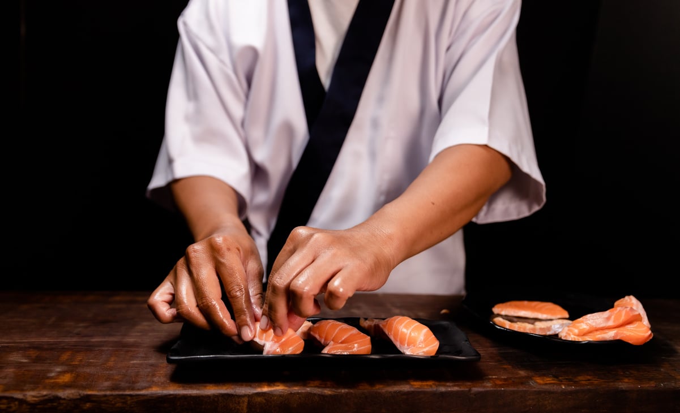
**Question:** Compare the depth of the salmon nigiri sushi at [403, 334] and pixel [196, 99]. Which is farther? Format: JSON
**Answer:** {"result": "pixel [196, 99]"}

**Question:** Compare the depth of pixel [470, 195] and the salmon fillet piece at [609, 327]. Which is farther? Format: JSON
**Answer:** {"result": "pixel [470, 195]"}

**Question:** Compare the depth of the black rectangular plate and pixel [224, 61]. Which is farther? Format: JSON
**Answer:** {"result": "pixel [224, 61]"}

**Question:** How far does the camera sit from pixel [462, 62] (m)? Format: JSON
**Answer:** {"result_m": 1.042}

